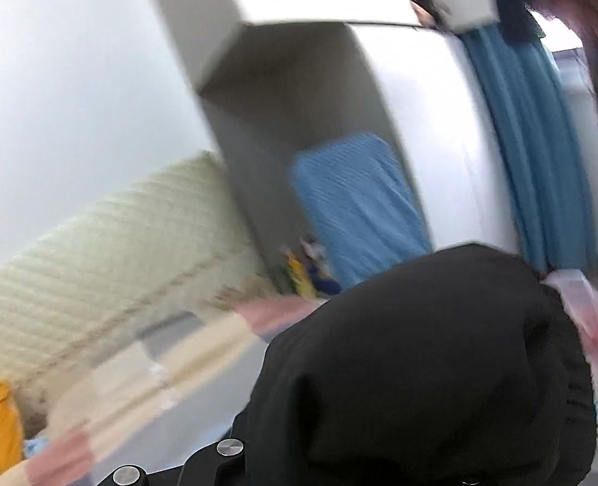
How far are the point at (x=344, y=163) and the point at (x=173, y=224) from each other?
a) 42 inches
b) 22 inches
b) 22 inches
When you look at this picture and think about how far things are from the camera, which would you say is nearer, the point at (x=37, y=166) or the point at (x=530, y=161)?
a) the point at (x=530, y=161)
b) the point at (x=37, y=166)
b) the point at (x=37, y=166)
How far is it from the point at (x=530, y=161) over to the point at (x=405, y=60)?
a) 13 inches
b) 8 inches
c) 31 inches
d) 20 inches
c) 31 inches
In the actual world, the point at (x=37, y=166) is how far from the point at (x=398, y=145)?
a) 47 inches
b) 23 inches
a) 47 inches
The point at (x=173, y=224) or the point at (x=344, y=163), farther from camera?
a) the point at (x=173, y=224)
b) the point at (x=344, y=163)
a) the point at (x=173, y=224)
